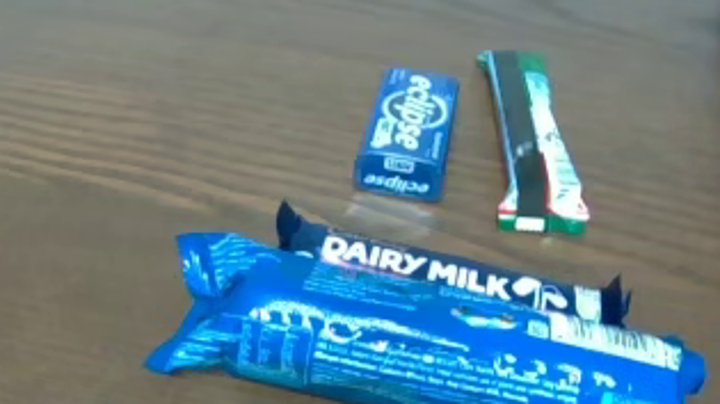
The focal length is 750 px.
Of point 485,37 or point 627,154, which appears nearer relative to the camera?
point 627,154

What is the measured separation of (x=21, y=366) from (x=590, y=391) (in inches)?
7.82

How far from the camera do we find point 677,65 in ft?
1.525

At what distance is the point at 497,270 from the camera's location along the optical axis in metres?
0.293

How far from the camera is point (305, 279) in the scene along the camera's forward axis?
252 millimetres

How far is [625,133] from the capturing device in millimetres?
406

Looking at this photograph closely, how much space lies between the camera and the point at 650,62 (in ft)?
1.524

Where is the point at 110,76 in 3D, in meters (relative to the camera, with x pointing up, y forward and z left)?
(0.069, 0.406, 0.138)

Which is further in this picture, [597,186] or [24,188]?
[597,186]

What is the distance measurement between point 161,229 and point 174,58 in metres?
0.142

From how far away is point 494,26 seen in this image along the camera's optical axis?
48.4cm

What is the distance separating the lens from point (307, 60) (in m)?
0.435

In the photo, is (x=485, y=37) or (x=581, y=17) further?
(x=581, y=17)

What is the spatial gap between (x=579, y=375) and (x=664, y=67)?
0.942 ft

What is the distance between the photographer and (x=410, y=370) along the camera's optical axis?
0.242 m

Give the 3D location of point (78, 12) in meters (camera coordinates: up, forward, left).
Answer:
(0.117, 0.454, 0.174)

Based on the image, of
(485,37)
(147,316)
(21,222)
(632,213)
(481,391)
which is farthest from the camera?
(485,37)

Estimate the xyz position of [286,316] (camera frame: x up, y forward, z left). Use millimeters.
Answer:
(-38, 245, 25)

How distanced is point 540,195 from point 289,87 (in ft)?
0.500

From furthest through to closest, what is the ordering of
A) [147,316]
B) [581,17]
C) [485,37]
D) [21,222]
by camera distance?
[581,17], [485,37], [21,222], [147,316]

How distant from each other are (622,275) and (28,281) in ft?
0.821

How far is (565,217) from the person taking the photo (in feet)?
1.086

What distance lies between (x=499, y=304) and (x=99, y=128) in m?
0.226
